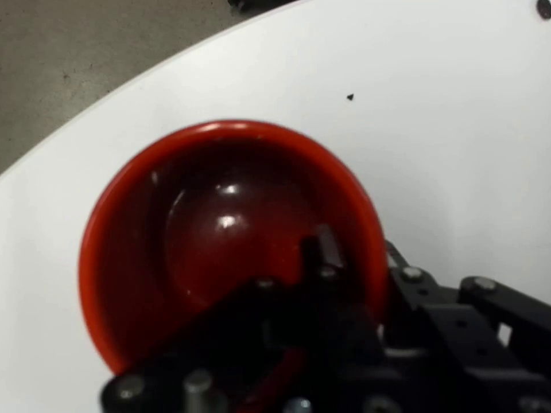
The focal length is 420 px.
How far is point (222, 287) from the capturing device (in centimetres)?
18.4

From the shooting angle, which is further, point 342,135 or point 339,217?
point 342,135

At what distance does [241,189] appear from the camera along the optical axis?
0.178m

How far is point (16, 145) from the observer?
0.945 metres

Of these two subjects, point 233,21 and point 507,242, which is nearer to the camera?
point 507,242

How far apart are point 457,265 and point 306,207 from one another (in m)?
0.091

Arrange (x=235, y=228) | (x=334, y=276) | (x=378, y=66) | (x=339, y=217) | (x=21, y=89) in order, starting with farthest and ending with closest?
(x=21, y=89) → (x=378, y=66) → (x=235, y=228) → (x=339, y=217) → (x=334, y=276)

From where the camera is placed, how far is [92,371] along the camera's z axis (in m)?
0.212

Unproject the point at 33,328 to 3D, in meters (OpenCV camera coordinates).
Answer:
(-0.123, 0.062, 0.211)

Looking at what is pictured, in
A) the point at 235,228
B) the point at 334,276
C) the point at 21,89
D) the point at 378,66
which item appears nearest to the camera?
the point at 334,276

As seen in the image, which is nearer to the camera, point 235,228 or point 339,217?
point 339,217

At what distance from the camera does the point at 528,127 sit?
0.691 ft

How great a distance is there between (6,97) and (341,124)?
3.253ft

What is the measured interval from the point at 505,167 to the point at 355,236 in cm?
12.0

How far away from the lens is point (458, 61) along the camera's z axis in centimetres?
20.8

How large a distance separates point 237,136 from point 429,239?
0.126m

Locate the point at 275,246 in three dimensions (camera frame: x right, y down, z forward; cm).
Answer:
(0.0, 1.7, 18.1)

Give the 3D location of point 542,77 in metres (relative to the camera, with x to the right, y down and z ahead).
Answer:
(0.130, -0.063, 0.210)

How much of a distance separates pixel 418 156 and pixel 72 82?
93.5cm

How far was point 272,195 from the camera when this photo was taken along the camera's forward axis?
6.97 inches

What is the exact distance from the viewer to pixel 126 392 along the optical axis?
0.082 m

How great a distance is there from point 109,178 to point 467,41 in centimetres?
18.9

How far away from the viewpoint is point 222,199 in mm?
178
